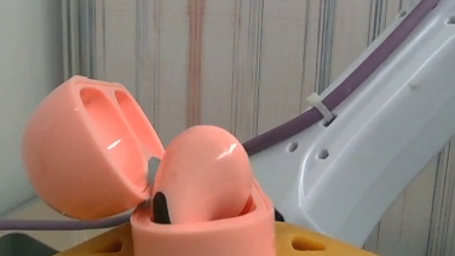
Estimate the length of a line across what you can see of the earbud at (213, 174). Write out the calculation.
Real span ≈ 1.5 cm
Edges: (156, 174), (252, 174)
Span in pixels = 252 - 156 = 96 px
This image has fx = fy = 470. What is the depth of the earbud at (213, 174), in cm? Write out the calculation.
Depth = focal length × real span / span in pixels = 470 × 1.5 / 96 = 7.3 cm
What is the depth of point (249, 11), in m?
0.787
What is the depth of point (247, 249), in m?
0.062
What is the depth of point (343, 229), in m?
0.218
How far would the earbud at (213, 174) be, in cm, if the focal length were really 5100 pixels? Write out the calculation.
Depth = focal length × real span / span in pixels = 5100 × 1.5 / 96 = 79.7 cm
